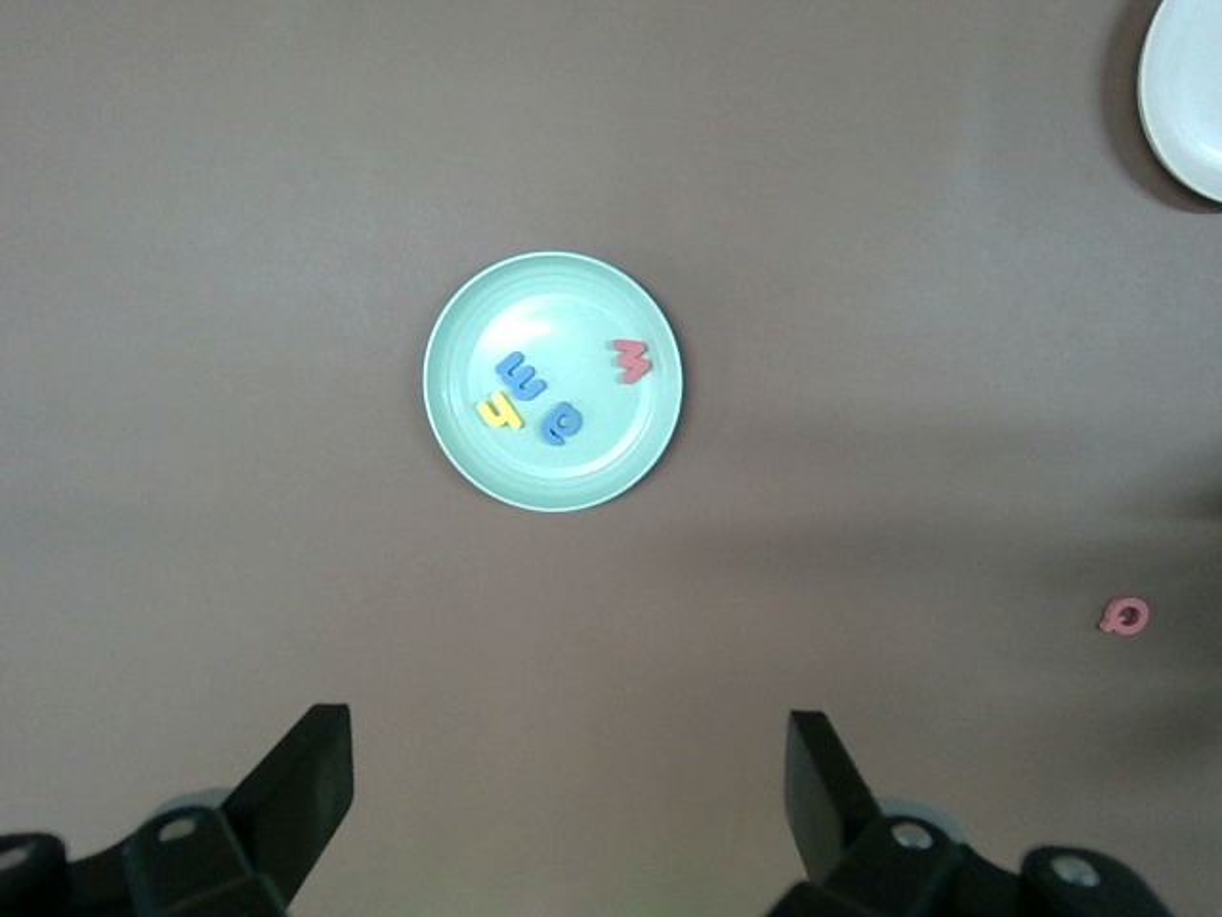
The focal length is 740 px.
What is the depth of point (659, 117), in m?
0.561
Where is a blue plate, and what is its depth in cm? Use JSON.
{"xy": [554, 373], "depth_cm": 58.5}
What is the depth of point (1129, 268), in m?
0.581
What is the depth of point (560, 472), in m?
0.595
